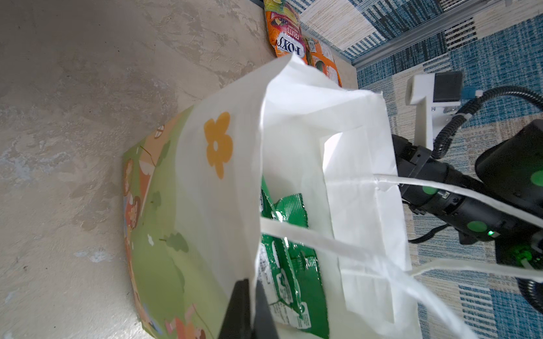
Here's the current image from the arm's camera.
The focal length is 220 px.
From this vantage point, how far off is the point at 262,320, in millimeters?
71mm

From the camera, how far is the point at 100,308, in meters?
0.235m

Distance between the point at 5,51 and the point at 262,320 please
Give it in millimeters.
348mm

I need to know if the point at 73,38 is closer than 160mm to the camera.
No

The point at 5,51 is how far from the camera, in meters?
0.200m

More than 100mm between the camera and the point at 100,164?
Yes

